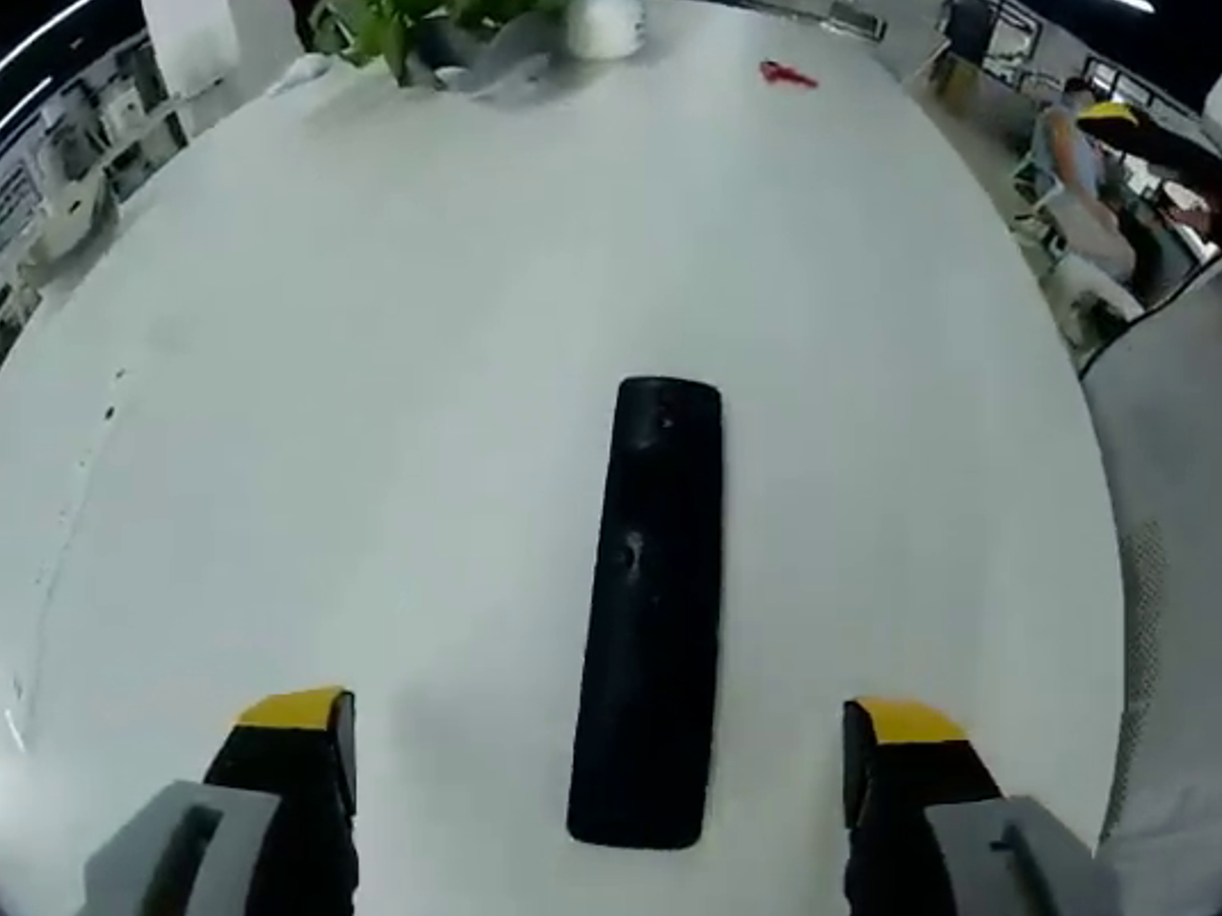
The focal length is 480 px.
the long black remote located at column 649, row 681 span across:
0.037 meters
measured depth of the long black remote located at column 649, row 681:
0.123 meters
